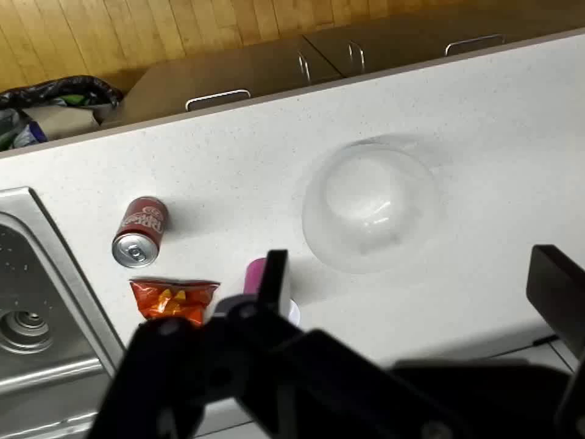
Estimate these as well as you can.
Quick one: depth of the surface at 192,33? Answer in a sentence.
That's 131.6 cm.

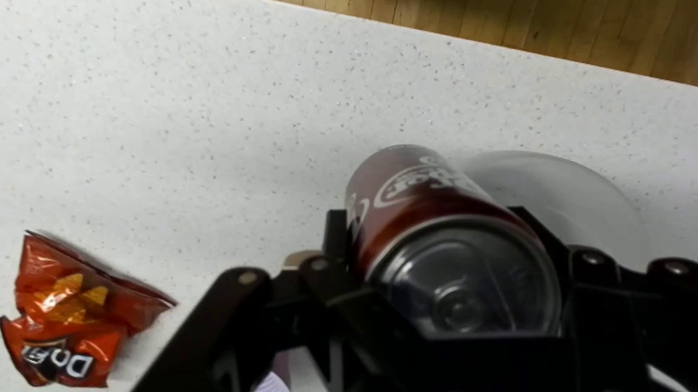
Quick one: depth of the surface at 337,18? Answer in a sentence.
That's 33.9 cm.

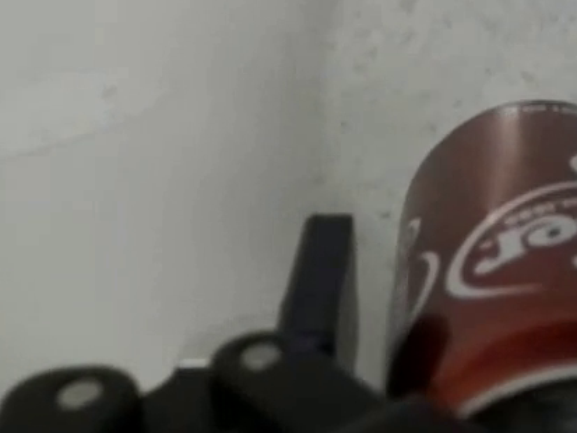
Quick one: depth of the surface at 433,327? Answer in a sentence.
That's 14.0 cm.

